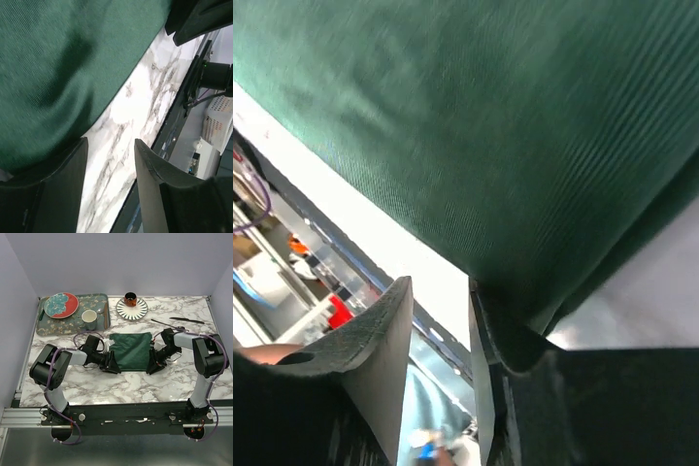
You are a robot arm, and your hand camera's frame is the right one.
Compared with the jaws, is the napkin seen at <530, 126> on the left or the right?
Right, I think.
